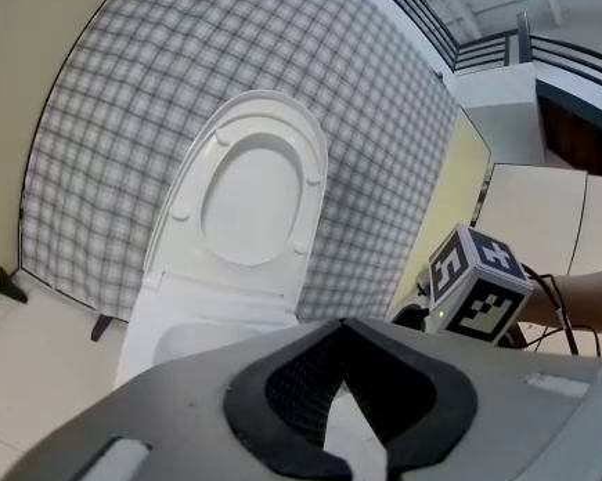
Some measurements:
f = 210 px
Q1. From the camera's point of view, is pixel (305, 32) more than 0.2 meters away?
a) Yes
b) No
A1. a) Yes

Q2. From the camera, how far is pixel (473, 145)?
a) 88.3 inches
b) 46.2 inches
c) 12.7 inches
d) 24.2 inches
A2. b) 46.2 inches

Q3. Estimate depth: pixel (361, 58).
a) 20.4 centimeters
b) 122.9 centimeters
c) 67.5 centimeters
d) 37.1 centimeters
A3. c) 67.5 centimeters

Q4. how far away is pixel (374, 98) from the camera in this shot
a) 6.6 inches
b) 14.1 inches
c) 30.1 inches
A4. c) 30.1 inches

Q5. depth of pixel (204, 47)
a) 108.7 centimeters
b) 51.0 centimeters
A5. b) 51.0 centimeters

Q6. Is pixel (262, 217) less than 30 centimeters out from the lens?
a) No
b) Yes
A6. a) No

